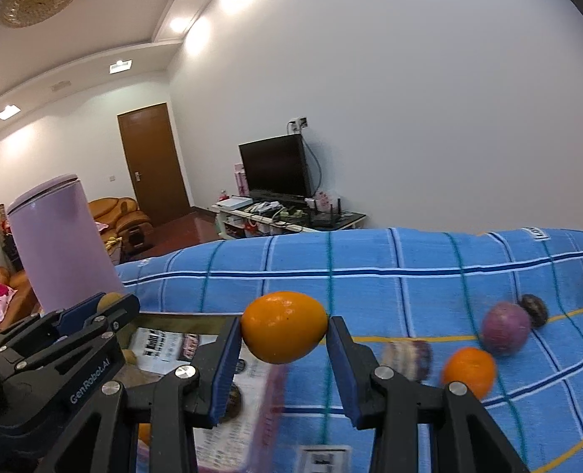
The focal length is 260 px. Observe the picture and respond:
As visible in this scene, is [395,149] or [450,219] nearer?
[450,219]

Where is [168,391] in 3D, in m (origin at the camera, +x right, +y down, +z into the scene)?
(-0.037, 0.045, 0.060)

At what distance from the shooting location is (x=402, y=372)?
16.2cm

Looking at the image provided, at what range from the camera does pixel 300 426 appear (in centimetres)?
15.4

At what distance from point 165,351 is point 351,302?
0.701 feet

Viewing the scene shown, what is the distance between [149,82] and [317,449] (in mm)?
4857

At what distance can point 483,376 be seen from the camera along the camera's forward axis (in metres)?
0.13

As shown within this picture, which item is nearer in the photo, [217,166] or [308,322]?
[308,322]

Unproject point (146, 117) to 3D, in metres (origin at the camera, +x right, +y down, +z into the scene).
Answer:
(-2.355, -2.031, 3.445)

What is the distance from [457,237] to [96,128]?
455.4 centimetres

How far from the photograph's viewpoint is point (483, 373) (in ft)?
0.43

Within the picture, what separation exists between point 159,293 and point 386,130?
1.32m

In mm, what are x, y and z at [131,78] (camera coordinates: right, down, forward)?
(-2608, -2725, 3080)

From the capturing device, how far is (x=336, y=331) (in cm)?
10.1

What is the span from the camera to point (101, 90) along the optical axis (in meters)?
2.81

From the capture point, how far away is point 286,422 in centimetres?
16.1

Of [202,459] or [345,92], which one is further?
[345,92]

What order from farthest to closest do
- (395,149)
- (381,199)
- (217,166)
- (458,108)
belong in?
(217,166) > (381,199) > (395,149) > (458,108)

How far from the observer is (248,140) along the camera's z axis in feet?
7.45

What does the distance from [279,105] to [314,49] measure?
0.55 meters

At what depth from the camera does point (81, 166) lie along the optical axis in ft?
9.46

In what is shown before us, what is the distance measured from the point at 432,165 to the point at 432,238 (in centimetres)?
105.4

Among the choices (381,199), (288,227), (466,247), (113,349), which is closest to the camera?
(113,349)
